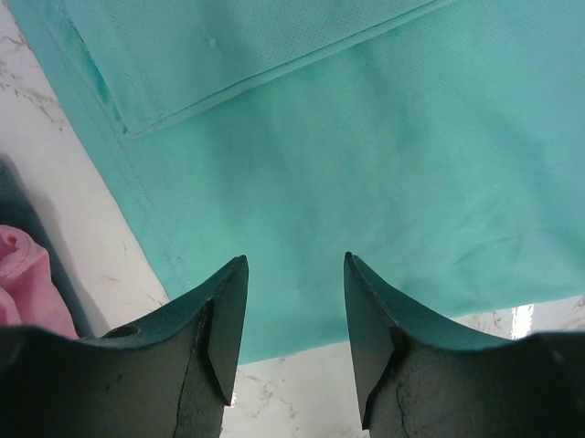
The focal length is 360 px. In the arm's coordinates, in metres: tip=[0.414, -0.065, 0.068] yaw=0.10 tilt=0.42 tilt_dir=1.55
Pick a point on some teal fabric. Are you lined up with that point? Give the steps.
Teal fabric: at (366, 137)
Spot straight below the gripper: (289, 208)
Offset right in the picture: about 0.040 m
Offset up in the picture: about 0.039 m
Picture right, in the arm's axes = (cos(yaw), sin(yaw)) = (cos(0.10), sin(0.10)) = (0.995, 0.100)
Picture up, in the arm's axes = (-sin(yaw), cos(yaw)) = (-0.100, 0.995)
Move = offset right * picture right + offset up * picture up = 0.040 * (0.995, 0.100) + 0.039 * (-0.100, 0.995) = (0.036, 0.043) m
New position = tip + move = (0.414, -0.065) + (0.036, 0.043) = (0.450, -0.022) m
Length of the move = sqrt(0.036^2 + 0.043^2) = 0.056 m
Lined up (within 0.02 m)? 0.056 >= 0.02, so no
